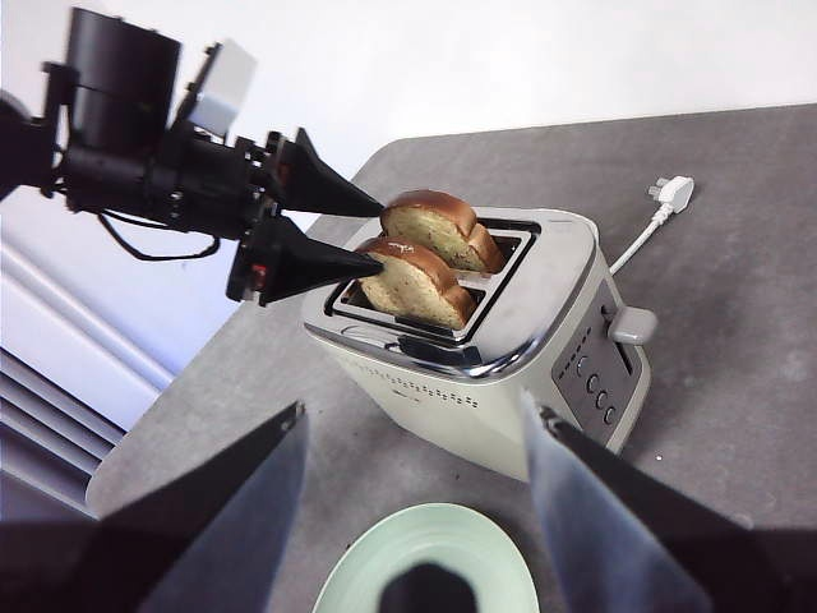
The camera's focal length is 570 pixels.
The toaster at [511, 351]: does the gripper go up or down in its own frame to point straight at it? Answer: Move the gripper down.
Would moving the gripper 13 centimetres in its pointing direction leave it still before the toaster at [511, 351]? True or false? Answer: true
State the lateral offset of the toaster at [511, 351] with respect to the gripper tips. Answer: Should be 5.8 centimetres to the right.
